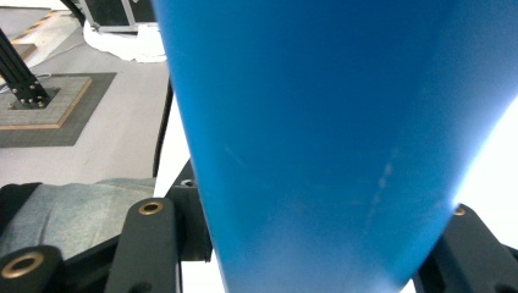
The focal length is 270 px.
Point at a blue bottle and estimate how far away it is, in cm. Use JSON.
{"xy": [318, 122], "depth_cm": 4.1}
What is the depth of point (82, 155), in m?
1.146
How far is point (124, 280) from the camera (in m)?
0.054
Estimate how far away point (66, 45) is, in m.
1.857
